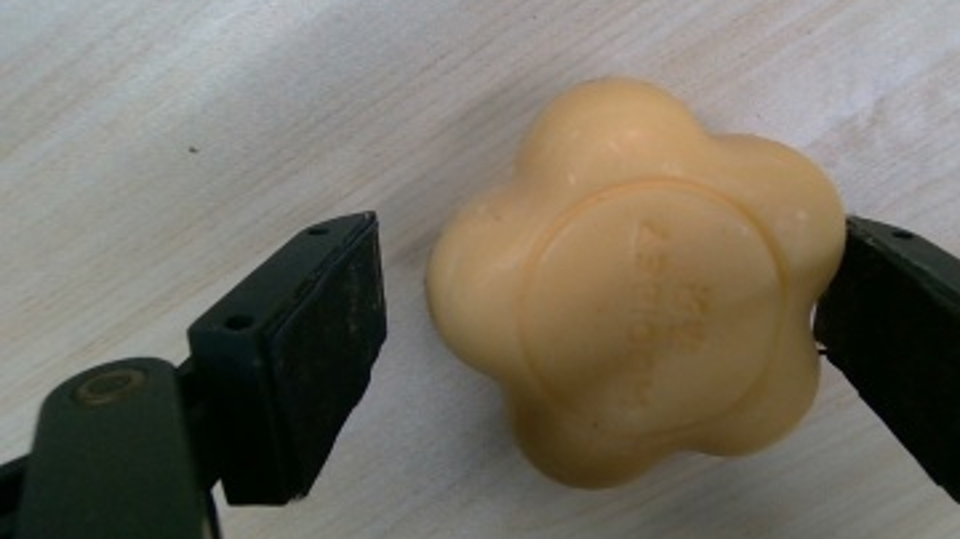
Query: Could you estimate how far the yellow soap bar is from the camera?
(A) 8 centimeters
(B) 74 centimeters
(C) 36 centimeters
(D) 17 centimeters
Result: (A) 8 centimeters
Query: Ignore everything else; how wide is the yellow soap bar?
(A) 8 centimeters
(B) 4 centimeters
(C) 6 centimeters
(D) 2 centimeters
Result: (C) 6 centimeters
